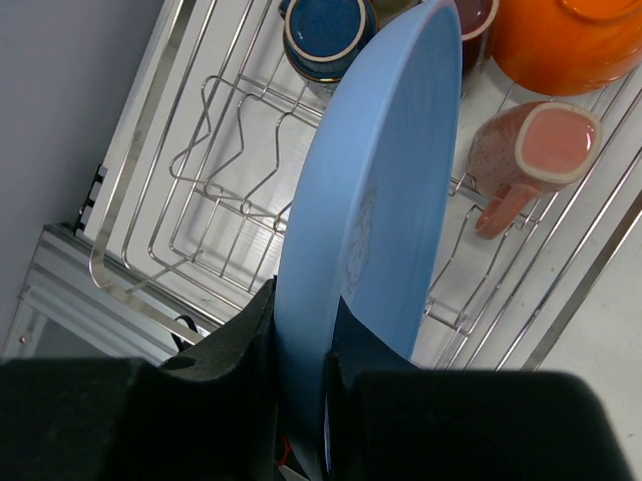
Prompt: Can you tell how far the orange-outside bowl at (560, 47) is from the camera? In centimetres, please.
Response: 25.1 centimetres

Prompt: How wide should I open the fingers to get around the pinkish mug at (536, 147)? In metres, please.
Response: 0.088 metres

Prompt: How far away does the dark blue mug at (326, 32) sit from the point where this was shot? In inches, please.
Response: 9.5 inches

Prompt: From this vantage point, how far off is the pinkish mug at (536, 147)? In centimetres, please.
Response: 22.1 centimetres

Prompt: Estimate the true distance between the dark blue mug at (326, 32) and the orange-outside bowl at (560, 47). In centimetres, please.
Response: 15.2 centimetres

